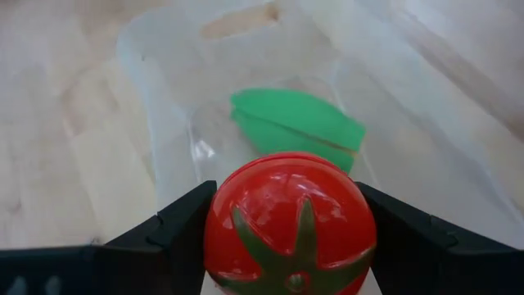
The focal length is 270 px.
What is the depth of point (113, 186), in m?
0.198
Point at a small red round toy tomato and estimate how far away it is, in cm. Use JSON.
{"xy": [290, 238], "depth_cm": 6.8}
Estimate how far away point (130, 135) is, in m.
0.213
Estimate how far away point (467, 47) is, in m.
0.215
